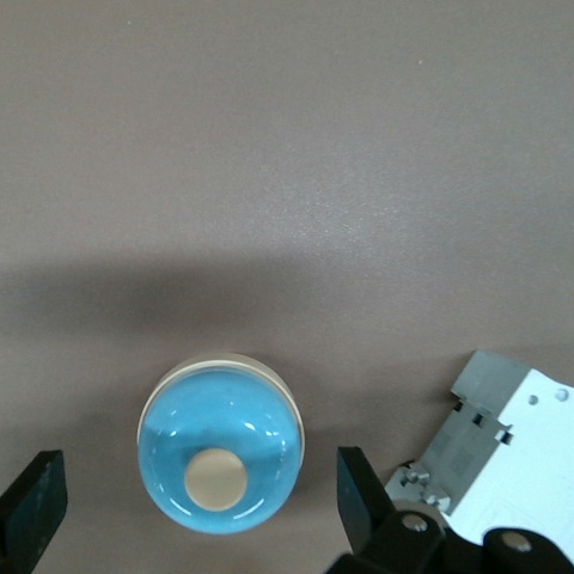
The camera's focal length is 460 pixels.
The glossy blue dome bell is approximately 2.2 inches in width.
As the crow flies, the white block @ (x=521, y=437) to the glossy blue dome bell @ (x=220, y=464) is 3.8 inches.
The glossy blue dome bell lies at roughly 5.7 inches from the camera.
